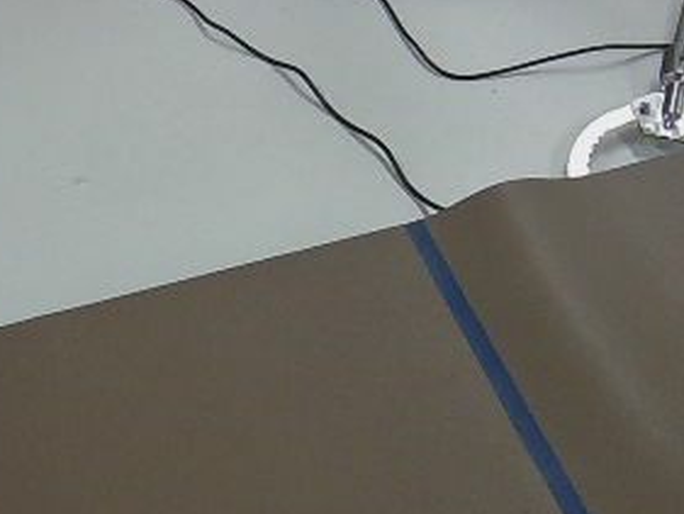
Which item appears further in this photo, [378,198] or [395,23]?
[395,23]

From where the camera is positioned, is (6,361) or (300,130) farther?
(300,130)

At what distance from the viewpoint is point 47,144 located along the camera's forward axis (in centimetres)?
77.1

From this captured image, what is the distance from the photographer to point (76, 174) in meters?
0.754

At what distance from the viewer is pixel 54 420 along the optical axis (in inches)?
19.63

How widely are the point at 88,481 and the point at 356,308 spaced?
151 millimetres

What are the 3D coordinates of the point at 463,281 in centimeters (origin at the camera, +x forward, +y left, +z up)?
(55.5, -5.9, -1.2)

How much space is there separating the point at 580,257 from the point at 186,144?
315 mm

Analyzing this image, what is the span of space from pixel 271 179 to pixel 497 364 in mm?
278

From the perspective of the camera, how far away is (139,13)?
0.869 meters

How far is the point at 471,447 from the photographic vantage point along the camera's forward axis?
0.493 m

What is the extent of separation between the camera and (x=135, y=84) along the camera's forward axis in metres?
0.815

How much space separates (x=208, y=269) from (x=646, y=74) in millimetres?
353

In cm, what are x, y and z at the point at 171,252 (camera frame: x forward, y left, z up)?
(70.8, 10.7, 0.3)

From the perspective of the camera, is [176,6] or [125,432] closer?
[125,432]

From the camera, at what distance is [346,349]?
1.732 feet

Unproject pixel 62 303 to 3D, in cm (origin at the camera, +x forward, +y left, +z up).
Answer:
(67.8, 16.9, -2.8)

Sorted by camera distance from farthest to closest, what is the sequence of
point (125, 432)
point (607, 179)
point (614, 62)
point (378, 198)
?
point (614, 62) → point (378, 198) → point (607, 179) → point (125, 432)

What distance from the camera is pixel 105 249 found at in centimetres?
70.9

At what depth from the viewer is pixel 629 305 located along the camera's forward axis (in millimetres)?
548

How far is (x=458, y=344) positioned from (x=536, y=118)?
1.014 feet

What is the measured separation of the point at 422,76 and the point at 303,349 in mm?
352

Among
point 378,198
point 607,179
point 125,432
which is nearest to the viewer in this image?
point 125,432
